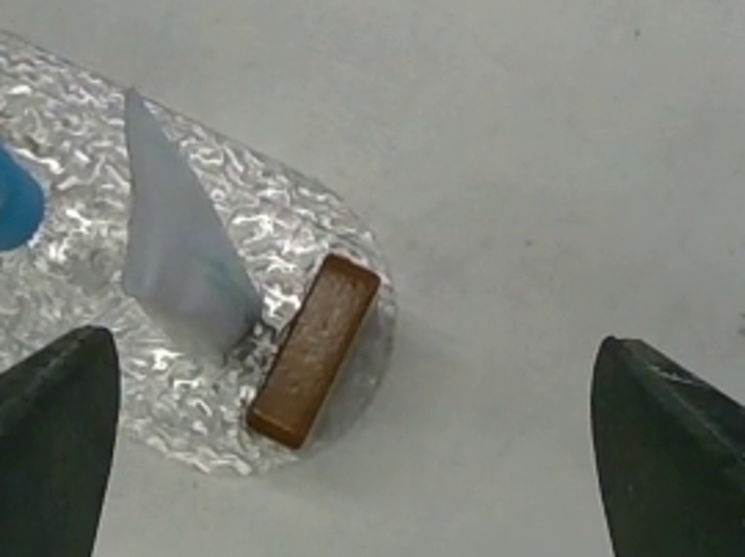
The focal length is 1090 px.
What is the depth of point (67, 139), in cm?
42.0
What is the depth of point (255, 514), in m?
0.40
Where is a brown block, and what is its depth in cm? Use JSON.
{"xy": [318, 348], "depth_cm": 32.8}
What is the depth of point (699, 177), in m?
0.42
